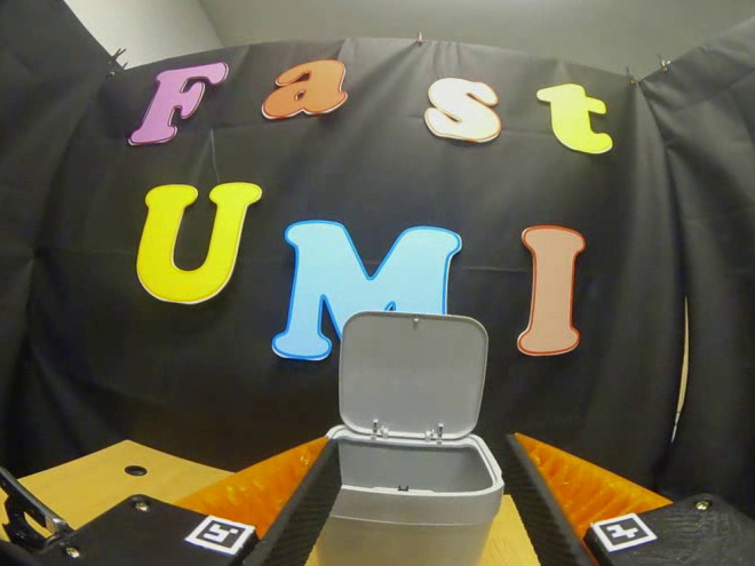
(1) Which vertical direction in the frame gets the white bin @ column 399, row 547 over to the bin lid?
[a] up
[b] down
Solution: a
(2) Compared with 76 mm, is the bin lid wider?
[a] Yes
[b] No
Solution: a
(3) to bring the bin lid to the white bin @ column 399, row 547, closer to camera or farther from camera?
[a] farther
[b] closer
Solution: b
